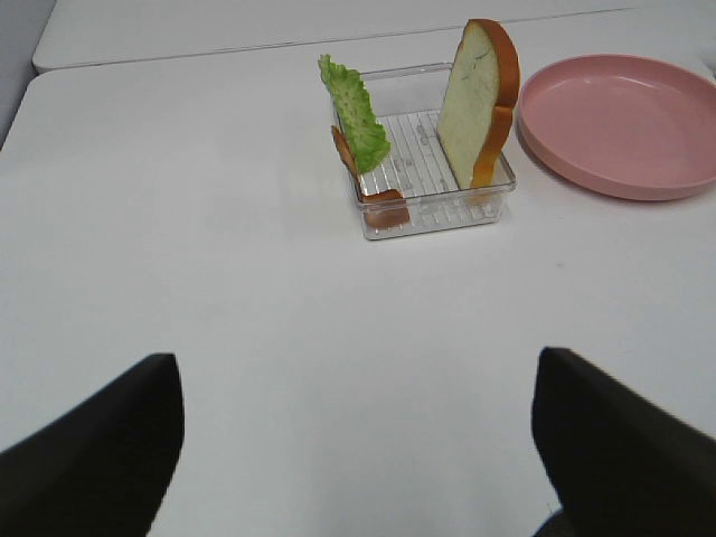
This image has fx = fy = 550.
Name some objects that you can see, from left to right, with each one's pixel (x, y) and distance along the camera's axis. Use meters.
- green lettuce leaf: [367, 140]; 0.504 m
- bread slice: [474, 124]; 0.470 m
- pink plate: [621, 126]; 0.566 m

